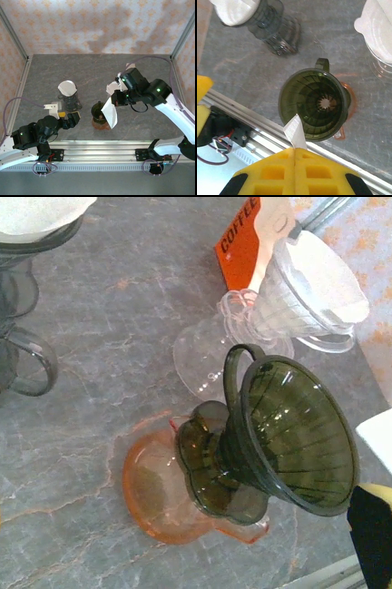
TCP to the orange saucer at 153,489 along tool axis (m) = 0.178
